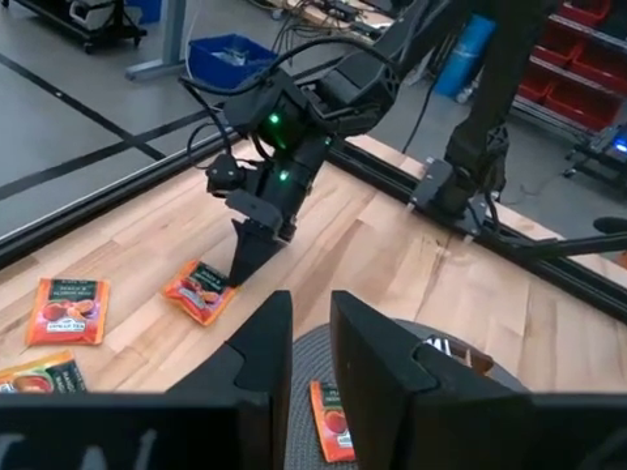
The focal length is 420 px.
### Let's figure out how wide the orange sachet at <71, 300> is.
(A) 8.7 in
(B) 4.7 in
(C) 2.6 in
C

### Work out how far the orange sachet at <71, 300> is from the camera's viewpoint.
(A) 10.4 in
(B) 16.4 in
(C) 6.6 in
B

